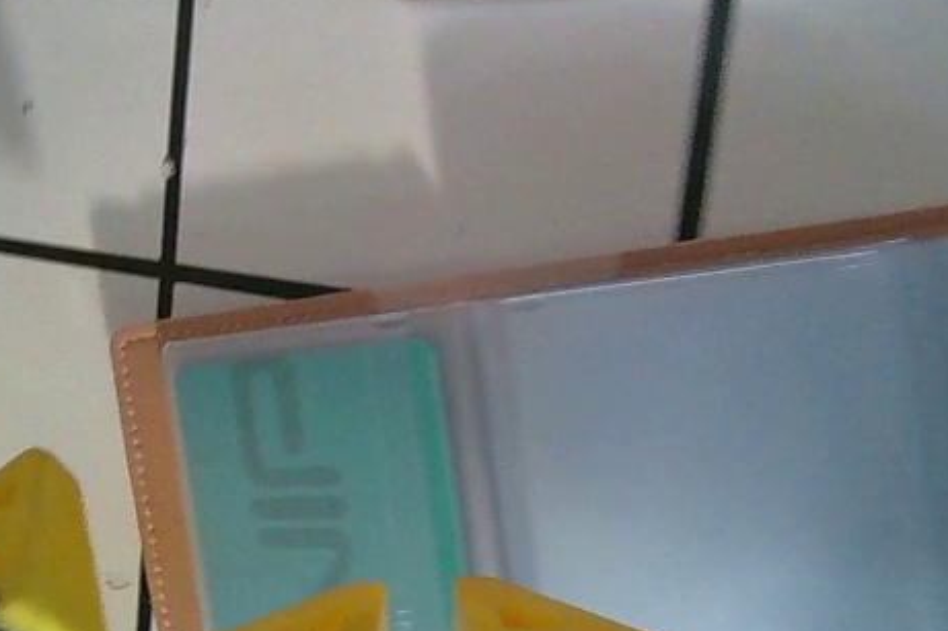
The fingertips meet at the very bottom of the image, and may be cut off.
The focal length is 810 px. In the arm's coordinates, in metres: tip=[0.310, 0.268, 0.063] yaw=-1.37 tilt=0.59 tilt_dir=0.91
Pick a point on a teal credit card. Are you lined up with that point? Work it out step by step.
Teal credit card: pixel (321, 477)
Spot straight below the gripper: (523, 524)
Gap right in the image ≈ -0.038 m
Gap up in the image ≈ 0.005 m
Image right, in the arm's axes = (cos(yaw), sin(yaw)) = (cos(-1.37), sin(-1.37)) = (0.199, -0.980)
Image up, in the arm's axes = (-sin(yaw), cos(yaw)) = (0.980, 0.199)
Move = gap right × image right + gap up × image up = -0.038 × (0.199, -0.980) + 0.005 × (0.980, 0.199) = (-0.003, 0.038) m
New position = tip + move = (0.310, 0.268) + (-0.003, 0.038) = (0.307, 0.306) m
Distance to move = √((-0.003)² + 0.038²) = 0.038 m
Lined up (within 0.02 m)? 0.038 ≥ 0.02, so no
